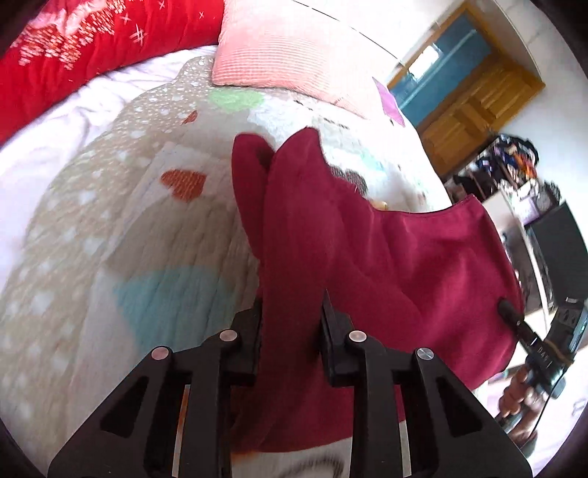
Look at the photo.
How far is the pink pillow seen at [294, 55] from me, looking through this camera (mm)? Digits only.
282
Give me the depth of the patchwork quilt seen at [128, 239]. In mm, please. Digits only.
144
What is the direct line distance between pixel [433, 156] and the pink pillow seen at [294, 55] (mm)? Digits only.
2702
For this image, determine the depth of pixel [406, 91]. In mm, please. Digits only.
2201
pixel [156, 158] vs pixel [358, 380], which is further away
pixel [156, 158]
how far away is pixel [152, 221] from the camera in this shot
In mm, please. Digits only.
161
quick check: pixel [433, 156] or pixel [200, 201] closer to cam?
pixel [200, 201]
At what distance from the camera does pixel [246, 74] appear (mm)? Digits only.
276
